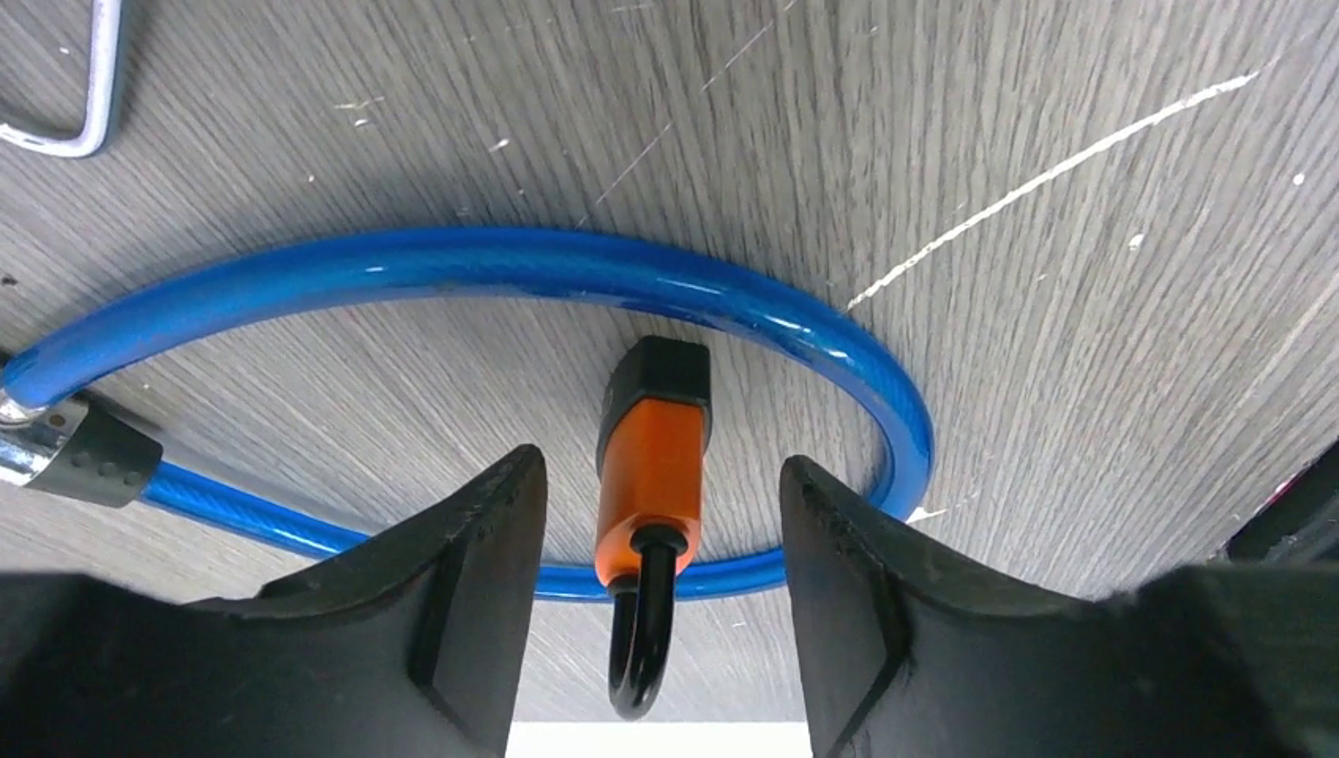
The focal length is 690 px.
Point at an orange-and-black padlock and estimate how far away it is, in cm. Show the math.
Location: (657, 395)
Opposite edges: (627, 717), (663, 338)
Apparent span = √((663 - 627)² + (717 - 338)²) = 381 px
Actual span ≈ 7.5 cm
Distance from the camera = focal length · actual span / apparent span = 690 · 7.5 / 381 = 13.6 cm
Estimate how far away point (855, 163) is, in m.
0.112
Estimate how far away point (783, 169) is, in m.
0.113
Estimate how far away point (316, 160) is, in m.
0.116
